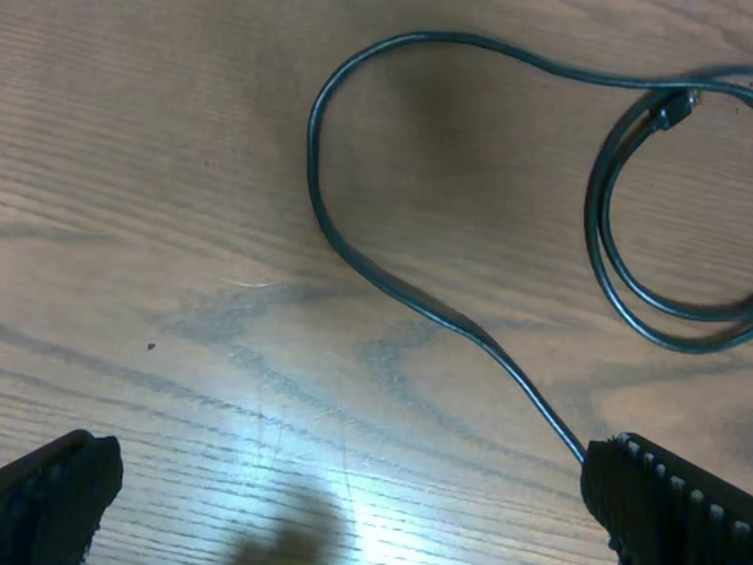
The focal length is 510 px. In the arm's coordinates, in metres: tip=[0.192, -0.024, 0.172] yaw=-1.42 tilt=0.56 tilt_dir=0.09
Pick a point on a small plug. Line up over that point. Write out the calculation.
Small plug: pixel (675, 109)
Where the gripper would land: (340, 379)
Error right in the picture ≈ 0.190 m
Error up in the picture ≈ 0.155 m
Picture right, in the arm's axes = (cos(yaw), sin(yaw)) = (cos(-1.42), sin(-1.42)) = (0.150, -0.989)
Picture up, in the arm's axes = (-sin(yaw), cos(yaw)) = (0.989, 0.150)
Move = error right × picture right + error up × picture up = 0.190 × (0.150, -0.989) + 0.155 × (0.989, 0.150) = (0.182, -0.165) m
Target = tip + move = (0.192, -0.024) + (0.182, -0.165) = (0.374, -0.189) m
Length of the move = √(0.182² + (-0.165)²) = 0.246 m
Lined up before moving (within 0.02 m)? 0.246 ≥ 0.02, so no
